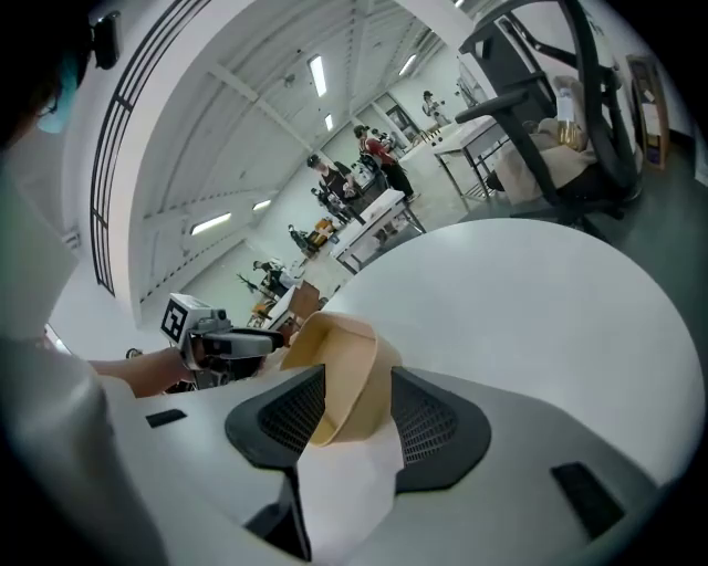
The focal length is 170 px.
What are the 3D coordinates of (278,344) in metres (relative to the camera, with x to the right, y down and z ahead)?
(-0.119, 0.089, 0.238)

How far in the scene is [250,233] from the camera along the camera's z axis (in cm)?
558.8

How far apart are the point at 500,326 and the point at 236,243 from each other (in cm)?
671.4

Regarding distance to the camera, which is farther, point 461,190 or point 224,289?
point 224,289

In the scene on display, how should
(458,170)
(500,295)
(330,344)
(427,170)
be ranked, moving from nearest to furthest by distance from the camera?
1. (500,295)
2. (330,344)
3. (458,170)
4. (427,170)

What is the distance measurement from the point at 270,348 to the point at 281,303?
5.659 feet

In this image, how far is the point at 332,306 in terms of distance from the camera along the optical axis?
334mm

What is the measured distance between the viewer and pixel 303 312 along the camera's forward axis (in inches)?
67.04

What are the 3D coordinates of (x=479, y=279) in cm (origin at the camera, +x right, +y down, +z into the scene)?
(12.3, -0.8, 14.4)

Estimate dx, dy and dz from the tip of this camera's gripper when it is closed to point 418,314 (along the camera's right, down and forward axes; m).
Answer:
(0.079, -0.022, 0.075)

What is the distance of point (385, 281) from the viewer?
256 millimetres

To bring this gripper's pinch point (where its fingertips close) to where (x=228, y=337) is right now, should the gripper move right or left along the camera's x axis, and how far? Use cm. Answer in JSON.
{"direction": "left", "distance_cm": 17.0}

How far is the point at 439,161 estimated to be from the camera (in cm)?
125.4

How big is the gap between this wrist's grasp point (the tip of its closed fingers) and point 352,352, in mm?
124

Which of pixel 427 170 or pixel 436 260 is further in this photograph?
pixel 427 170

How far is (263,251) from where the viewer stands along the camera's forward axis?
5781 mm

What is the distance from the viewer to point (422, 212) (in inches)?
92.98

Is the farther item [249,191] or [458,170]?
[249,191]

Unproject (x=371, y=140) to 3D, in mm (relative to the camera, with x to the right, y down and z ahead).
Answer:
(251, -2329, 2164)

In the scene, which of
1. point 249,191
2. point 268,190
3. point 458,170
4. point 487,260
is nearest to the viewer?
point 487,260

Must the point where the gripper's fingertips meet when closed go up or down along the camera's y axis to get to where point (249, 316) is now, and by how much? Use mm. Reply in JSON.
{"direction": "down", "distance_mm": 734}

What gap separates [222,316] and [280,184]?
594.7cm

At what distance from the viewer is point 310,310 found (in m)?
1.808

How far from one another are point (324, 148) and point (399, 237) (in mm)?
5470

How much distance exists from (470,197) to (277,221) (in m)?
5.716

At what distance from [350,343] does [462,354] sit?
14.9 centimetres

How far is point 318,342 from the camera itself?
0.262 m
